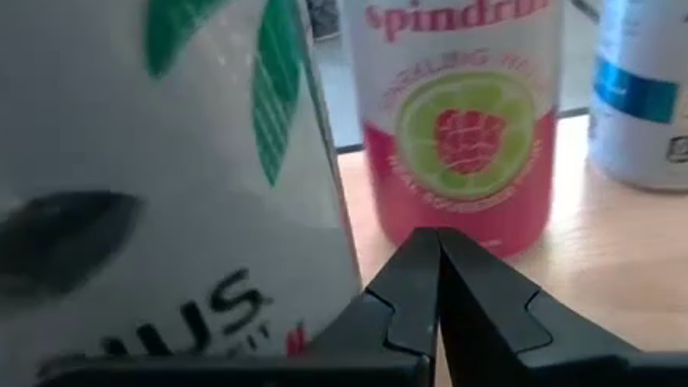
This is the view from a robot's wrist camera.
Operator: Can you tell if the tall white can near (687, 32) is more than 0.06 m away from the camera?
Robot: yes
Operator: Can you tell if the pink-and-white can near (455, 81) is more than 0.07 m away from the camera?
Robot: yes
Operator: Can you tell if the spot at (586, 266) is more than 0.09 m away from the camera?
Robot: yes
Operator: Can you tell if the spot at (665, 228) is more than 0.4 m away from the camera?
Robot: no
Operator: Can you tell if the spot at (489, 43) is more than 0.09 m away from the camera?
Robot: yes
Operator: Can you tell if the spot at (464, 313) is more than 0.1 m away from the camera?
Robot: no
